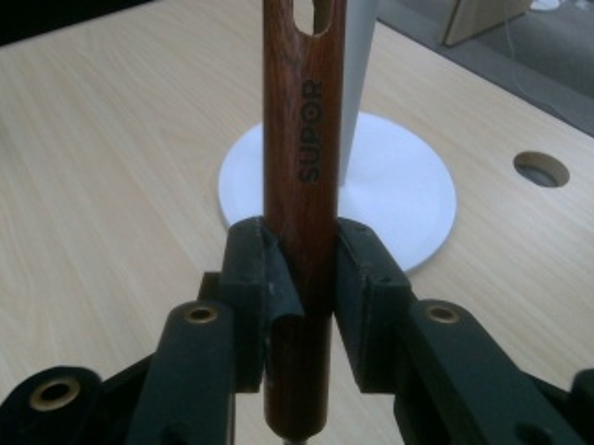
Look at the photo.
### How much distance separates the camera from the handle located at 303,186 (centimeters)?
about 8.8cm

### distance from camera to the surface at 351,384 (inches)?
about 10.6in

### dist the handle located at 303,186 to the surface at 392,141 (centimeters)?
about 33.4cm

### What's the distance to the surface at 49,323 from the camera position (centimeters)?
about 27.9cm

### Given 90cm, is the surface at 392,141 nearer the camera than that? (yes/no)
yes

